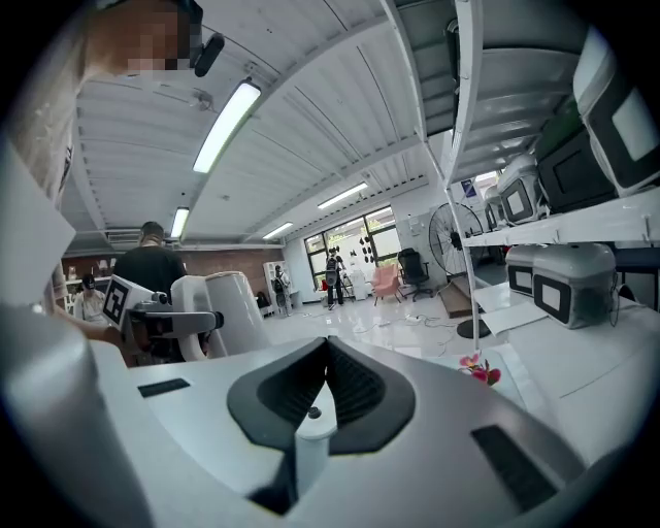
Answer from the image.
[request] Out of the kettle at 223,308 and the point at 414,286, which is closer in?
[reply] kettle at 223,308
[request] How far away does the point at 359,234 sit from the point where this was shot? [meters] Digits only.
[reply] 4.58
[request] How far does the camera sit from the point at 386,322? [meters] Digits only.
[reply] 2.44
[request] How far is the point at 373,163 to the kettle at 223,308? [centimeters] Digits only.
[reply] 300
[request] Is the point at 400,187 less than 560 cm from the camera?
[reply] yes
